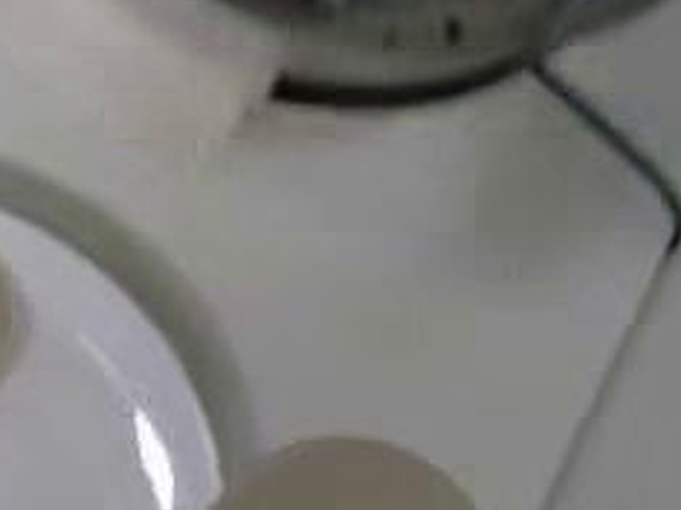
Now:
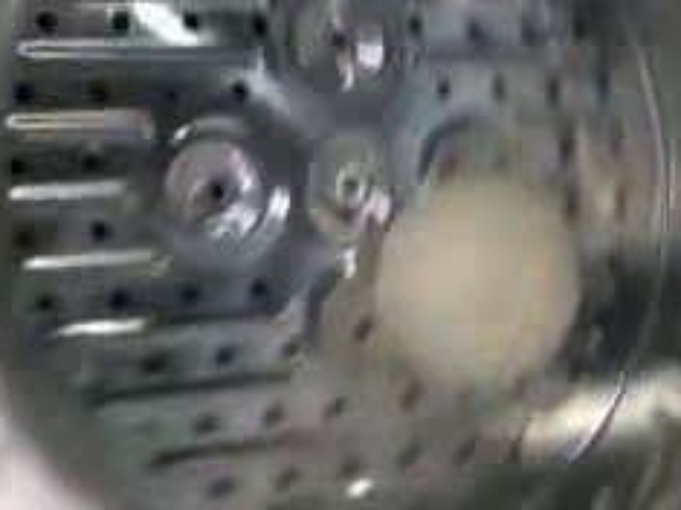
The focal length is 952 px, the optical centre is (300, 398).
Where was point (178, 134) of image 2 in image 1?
out of view
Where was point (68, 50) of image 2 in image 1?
out of view
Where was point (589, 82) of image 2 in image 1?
out of view
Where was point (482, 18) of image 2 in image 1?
out of view
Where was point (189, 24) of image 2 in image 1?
out of view
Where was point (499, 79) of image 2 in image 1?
out of view
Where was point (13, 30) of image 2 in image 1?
out of view
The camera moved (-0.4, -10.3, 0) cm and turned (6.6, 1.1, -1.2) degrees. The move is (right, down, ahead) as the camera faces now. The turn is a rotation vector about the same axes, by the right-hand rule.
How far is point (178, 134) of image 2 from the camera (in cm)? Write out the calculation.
Match in image 1: out of view, so can't triangulate
Depth ≈ 33.1 cm
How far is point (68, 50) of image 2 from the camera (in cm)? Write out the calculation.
Match in image 1: out of view, so can't triangulate
Depth ≈ 31.8 cm
